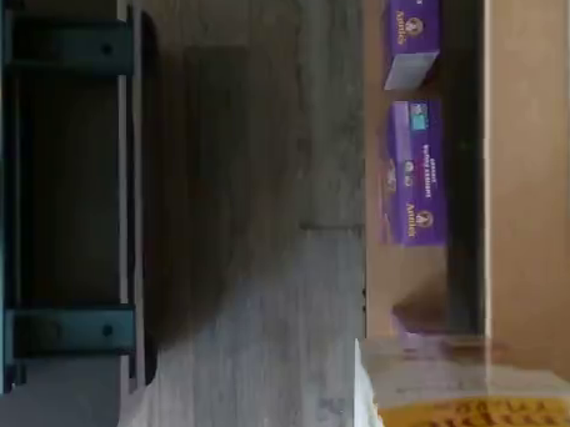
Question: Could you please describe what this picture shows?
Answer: The picture shows a view of a grey wood-look floor, with a dark frame-like structure on the left, purple Annie's packages on a tan surface on the right, and a partly visible package with orange-yellow printing at the bottom right.

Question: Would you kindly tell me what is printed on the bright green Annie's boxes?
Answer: The Annie's boxes are actually purple rather than bright green, and they carry the Annie's name and a round logo.

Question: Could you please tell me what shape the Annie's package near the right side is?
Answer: It is a rectangular box.

Question: Find out if the dark mount seen at [30, 192] is farther than 160 centimeters from the camera
Answer: nope

Question: Find the real distance, not the image one, between the spot seen at [533, 294] and the point at [154, 212]. Reply in plain English.
Answer: 77.9 centimeters

